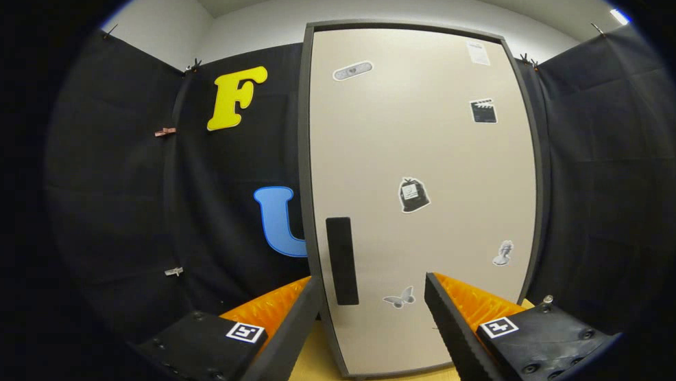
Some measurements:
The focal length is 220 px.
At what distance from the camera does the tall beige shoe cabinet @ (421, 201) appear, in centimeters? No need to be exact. Estimated at 30 centimeters.
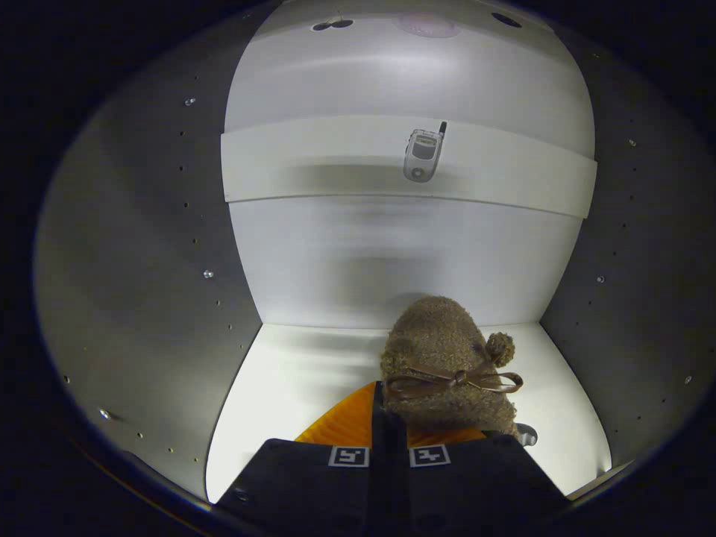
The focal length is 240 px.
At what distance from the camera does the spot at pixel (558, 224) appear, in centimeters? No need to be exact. Estimated at 17 centimeters.
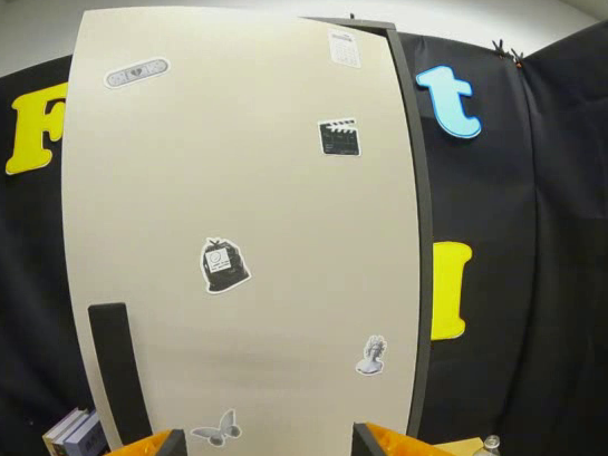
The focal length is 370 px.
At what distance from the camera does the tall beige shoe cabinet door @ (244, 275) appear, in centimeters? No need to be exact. Estimated at 29 centimeters.
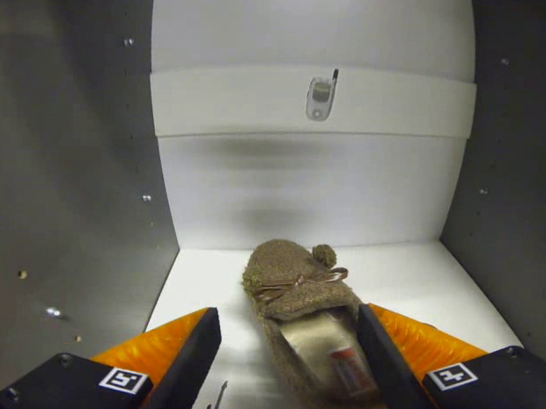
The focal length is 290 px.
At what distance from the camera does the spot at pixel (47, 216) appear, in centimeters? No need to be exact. Estimated at 12 centimeters.
